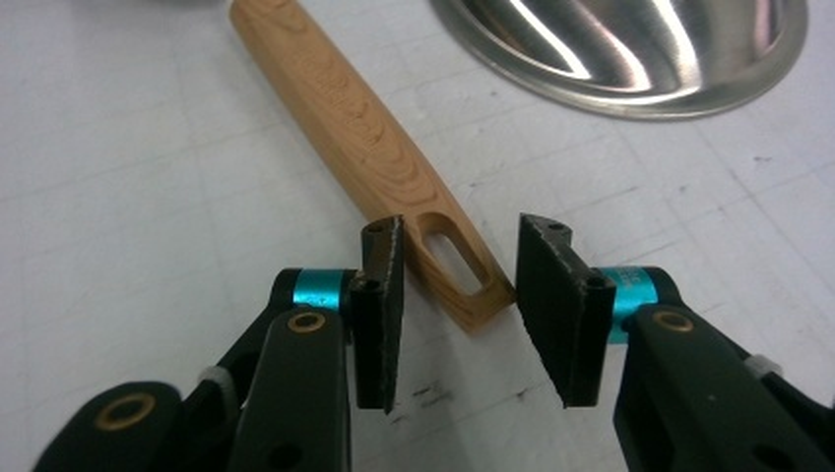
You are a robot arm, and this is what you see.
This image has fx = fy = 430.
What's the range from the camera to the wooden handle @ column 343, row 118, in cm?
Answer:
Maybe 11.4 cm.
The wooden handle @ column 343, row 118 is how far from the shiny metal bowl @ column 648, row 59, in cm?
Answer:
Approximately 10.5 cm.
